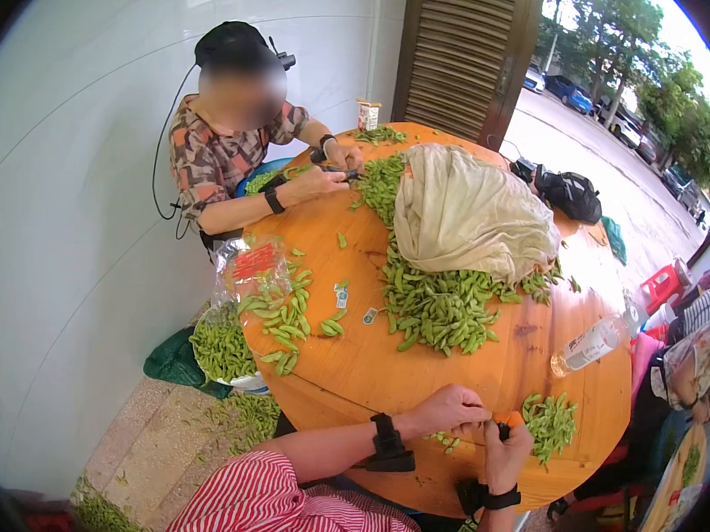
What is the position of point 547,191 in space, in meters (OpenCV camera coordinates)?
(0.668, -0.258, 0.749)

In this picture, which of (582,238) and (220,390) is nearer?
(582,238)

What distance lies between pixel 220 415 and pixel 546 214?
1329 millimetres

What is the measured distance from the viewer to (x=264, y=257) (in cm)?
48.6

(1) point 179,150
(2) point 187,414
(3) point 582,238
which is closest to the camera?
(1) point 179,150

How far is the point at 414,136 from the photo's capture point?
2.921 ft

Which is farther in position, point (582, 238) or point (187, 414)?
point (187, 414)

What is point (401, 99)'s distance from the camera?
1.941 metres

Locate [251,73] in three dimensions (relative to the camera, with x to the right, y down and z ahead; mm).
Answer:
(-249, -470, 506)

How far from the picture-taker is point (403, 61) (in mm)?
1674

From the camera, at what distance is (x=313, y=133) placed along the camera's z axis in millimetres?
785

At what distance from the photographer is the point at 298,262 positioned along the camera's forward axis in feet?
1.750

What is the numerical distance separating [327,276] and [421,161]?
0.326 m

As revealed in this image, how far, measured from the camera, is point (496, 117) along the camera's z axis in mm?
1528

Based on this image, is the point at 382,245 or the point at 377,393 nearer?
the point at 377,393

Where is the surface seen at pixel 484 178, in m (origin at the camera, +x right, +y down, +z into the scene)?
(0.271, -0.183, 0.503)

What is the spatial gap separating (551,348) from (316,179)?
62.2 cm

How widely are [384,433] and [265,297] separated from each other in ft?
1.018

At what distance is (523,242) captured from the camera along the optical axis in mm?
502

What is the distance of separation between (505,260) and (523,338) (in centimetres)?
17.0

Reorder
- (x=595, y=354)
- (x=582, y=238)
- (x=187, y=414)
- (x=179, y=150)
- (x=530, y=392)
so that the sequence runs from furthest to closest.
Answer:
(x=187, y=414) → (x=582, y=238) → (x=179, y=150) → (x=530, y=392) → (x=595, y=354)

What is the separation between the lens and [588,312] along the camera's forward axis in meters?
0.508

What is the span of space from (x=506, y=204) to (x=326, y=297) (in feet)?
1.309
